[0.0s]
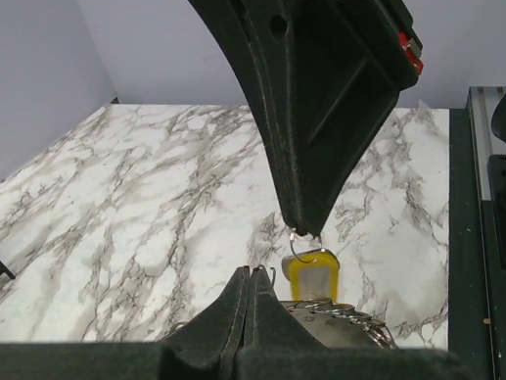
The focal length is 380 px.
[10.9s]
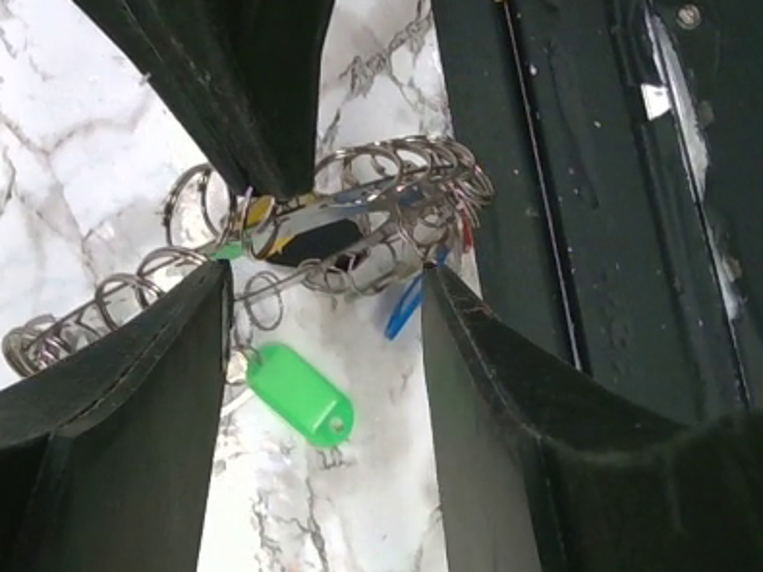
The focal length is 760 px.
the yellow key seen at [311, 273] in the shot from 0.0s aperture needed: 2.5 cm
